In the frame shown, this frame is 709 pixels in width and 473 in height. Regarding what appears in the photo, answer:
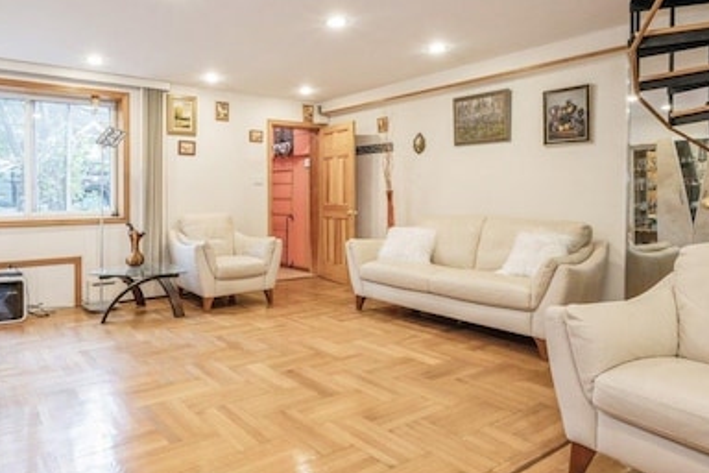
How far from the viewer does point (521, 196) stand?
4644 millimetres

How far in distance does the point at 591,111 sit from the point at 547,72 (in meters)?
0.52

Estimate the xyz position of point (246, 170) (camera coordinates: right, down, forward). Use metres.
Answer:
(-1.32, -0.79, 5.69)

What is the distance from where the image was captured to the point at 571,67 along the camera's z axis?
4236 millimetres

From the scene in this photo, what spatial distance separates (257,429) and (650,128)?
11.2ft

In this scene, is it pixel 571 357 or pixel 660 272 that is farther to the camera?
pixel 660 272

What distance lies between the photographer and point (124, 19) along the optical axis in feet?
9.98

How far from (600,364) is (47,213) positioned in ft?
14.9

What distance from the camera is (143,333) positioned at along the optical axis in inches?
145

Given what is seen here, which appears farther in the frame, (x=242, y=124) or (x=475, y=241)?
(x=242, y=124)

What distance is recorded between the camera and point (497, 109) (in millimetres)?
4704

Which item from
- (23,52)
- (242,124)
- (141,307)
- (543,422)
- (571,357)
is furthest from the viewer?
(242,124)

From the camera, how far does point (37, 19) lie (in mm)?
2953

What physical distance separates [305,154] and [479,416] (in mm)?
4745

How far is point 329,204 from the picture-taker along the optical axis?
606 cm

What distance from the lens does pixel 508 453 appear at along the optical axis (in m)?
2.27

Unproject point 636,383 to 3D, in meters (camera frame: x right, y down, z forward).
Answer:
(0.93, 0.49, 1.91)

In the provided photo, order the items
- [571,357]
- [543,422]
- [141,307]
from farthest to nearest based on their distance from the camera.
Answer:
[141,307], [543,422], [571,357]

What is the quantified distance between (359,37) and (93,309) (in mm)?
3354

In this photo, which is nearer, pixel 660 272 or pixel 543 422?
pixel 543 422

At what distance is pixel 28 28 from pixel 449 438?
3.73 m

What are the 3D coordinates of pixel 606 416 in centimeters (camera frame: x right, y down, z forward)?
(89, 64, 202)

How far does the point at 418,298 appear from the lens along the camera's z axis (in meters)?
4.29
